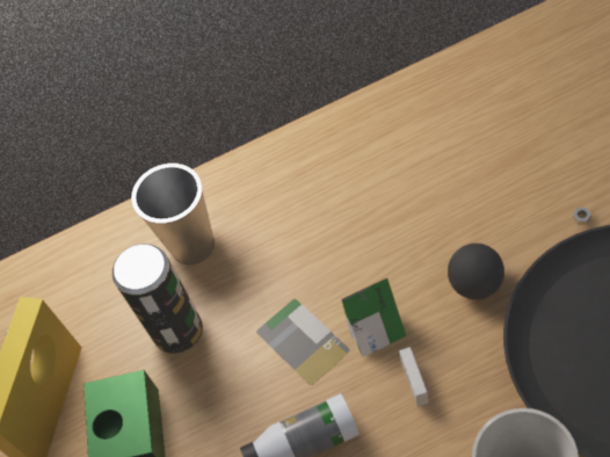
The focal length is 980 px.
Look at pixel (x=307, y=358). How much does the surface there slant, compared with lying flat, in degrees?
Around 0°
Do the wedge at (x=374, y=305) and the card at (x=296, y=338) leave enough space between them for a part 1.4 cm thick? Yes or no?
No
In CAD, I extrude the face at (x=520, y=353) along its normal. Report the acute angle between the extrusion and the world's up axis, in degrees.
Around 29°
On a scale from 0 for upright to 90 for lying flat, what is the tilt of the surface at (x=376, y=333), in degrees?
Around 23°
